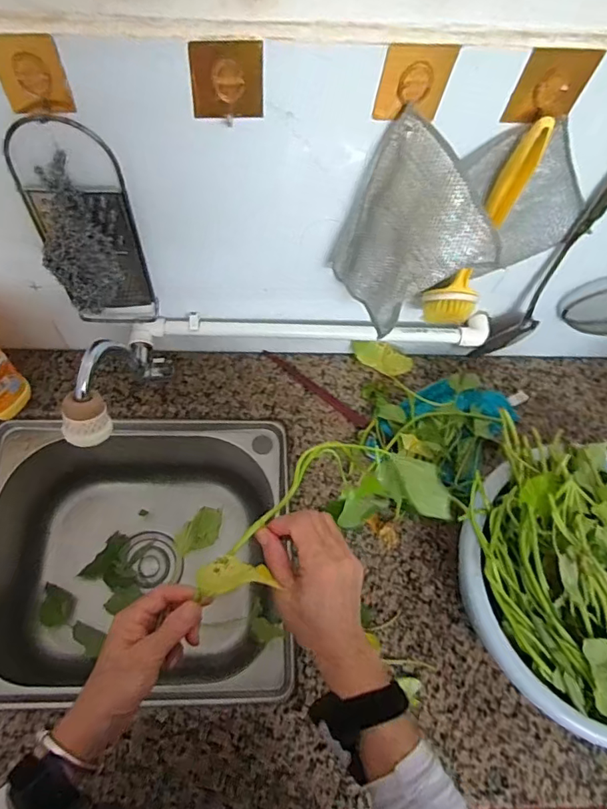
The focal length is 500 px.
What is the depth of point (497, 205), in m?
0.513
